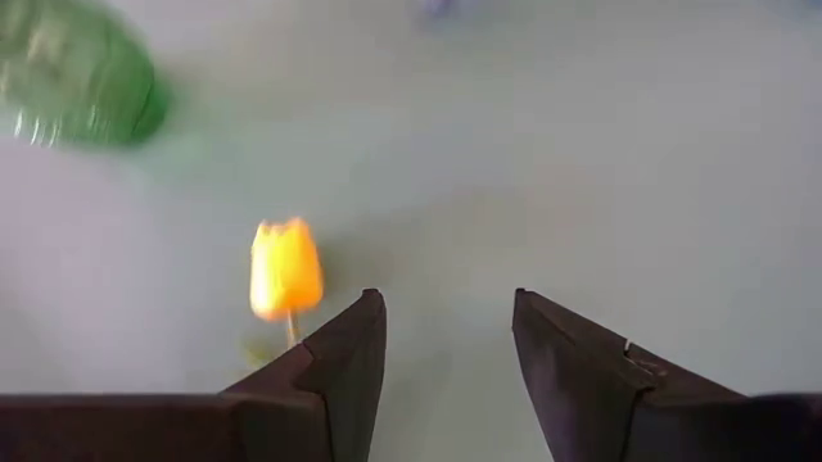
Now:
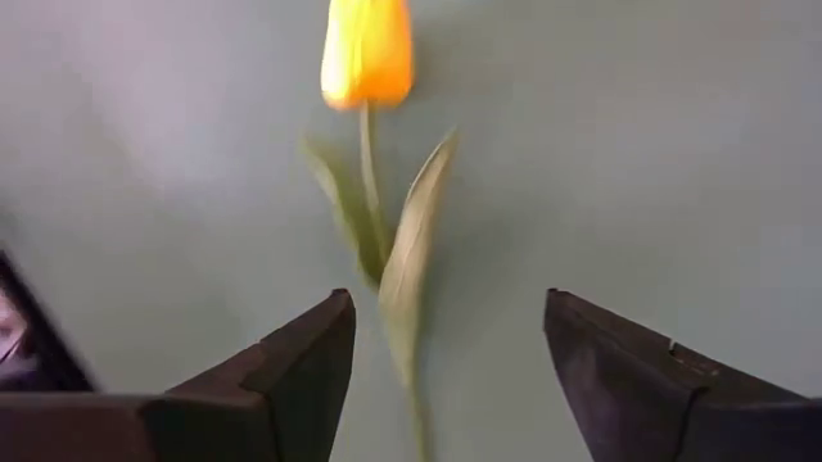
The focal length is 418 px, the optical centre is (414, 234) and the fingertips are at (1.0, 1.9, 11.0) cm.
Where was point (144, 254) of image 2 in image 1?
out of view
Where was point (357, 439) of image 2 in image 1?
out of view
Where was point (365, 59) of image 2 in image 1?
[285, 283]
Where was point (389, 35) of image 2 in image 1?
[301, 262]
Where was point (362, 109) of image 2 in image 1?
[287, 316]
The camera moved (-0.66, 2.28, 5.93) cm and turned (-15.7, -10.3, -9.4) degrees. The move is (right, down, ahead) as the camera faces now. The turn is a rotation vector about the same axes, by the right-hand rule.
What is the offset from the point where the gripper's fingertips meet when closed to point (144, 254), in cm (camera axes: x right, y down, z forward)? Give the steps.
Same point in image 1: out of view, so can't triangulate
Depth by eye ≈ 20.8 cm
Right of the camera ≈ -13.6 cm
Down from the camera ≈ 1.0 cm
Offset = (right, down, depth) − fingertips = (-13.6, 1.0, 20.8) − (1.0, 1.9, 11.0) = (-14.6, -0.9, 9.8) cm
Between the fingers? no
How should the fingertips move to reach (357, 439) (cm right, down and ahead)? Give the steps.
Same point in image 1: out of view, so can't triangulate
Depth by eye ≈ 19.0 cm
Right of the camera = (x − centre x) × depth / focal length = (357 − 414) × 19.0 / 418 = -2.6 cm
Down from the camera = (y − centre y) × depth / focal length = (439 − 234) × 19.0 / 418 = 9.3 cm
Offset = (right, down, depth) − fingertips = (-2.6, 9.3, 19.0) − (1.0, 1.9, 11.0) = (-3.6, 7.4, 8.0) cm
Between the fingers? no
